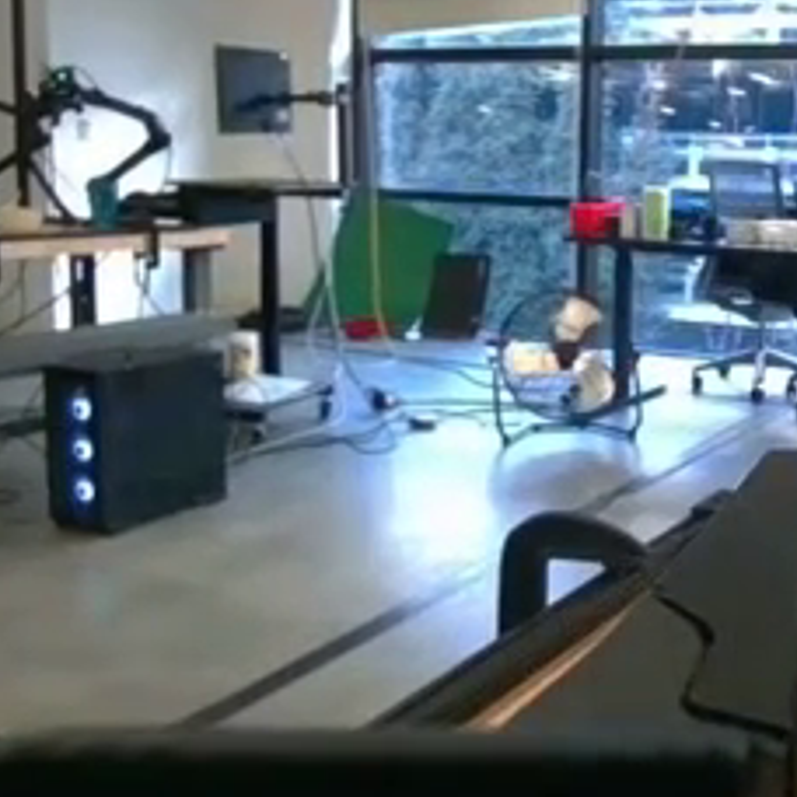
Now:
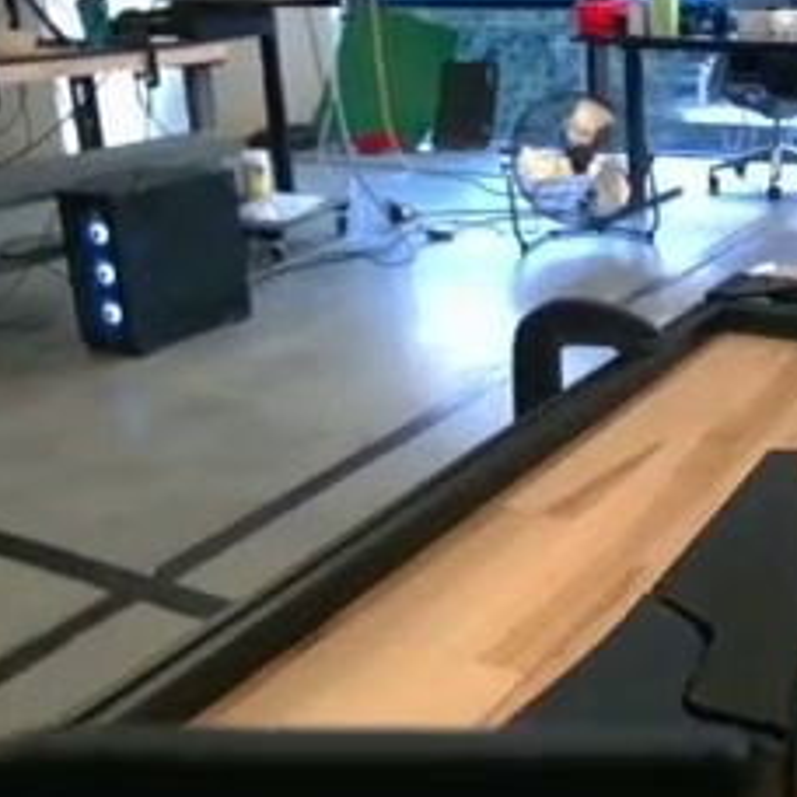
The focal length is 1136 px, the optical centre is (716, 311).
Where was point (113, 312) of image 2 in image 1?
[86, 489]
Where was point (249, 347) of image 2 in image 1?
[221, 530]
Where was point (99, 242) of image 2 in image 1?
[80, 418]
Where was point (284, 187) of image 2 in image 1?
[270, 369]
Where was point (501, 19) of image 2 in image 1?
[496, 212]
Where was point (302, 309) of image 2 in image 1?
[277, 493]
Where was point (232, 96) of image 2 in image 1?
[228, 278]
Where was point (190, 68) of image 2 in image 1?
[190, 250]
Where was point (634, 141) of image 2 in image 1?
[620, 337]
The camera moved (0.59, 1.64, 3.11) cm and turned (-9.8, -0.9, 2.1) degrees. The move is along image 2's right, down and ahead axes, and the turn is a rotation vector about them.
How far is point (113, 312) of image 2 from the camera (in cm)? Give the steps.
Match in image 1: (86, 489)
Lens distortion: small
With the camera's turn undone = (86, 489) rotated by (9.8, 0.9, -2.1) degrees = (121, 315)
Shift in x = 121 − 113 = 8 px, too small to triangulate
Depth ≈ 341.7 cm
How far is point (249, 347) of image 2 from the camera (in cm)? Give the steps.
Match in image 1: (221, 530)
Lens distortion: small
With the camera's turn undone = (221, 530) rotated by (9.8, 0.9, -2.1) degrees = (256, 349)
Shift in x = 256 − 249 = 7 px, too small to triangulate
Depth ≈ 355.2 cm
